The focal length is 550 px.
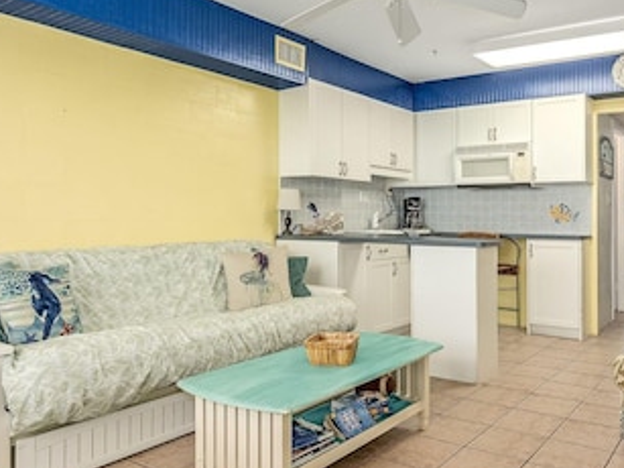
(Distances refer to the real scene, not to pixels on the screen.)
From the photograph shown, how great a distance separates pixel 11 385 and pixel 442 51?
4048 mm

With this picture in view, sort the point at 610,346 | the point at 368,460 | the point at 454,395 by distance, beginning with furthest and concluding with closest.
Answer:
the point at 610,346 → the point at 454,395 → the point at 368,460

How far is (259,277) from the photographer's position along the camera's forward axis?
159 inches

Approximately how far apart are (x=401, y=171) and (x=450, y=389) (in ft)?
9.46

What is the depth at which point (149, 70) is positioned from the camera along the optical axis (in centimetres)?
418

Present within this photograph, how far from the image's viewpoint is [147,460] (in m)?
2.95

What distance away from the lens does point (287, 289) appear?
414 cm

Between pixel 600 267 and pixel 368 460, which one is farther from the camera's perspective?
pixel 600 267

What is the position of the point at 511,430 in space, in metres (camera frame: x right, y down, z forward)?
(1.10, 1.08, 2.89)

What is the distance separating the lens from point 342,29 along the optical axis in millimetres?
4491

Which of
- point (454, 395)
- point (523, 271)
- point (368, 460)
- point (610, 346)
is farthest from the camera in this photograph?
point (523, 271)

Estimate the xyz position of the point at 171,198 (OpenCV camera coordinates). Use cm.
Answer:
(-97, -27, 432)

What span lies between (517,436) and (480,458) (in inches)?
13.8

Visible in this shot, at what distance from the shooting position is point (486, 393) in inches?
138

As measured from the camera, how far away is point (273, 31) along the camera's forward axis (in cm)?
450

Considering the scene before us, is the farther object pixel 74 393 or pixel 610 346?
pixel 610 346

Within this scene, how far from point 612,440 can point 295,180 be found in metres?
3.49

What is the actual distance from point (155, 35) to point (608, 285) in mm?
4805

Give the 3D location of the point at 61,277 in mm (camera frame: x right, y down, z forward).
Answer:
(-1270, 225, 3262)

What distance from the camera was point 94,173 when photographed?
12.8 ft

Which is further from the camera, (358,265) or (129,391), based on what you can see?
(358,265)

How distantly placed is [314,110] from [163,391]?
268cm

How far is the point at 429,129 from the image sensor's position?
19.8ft
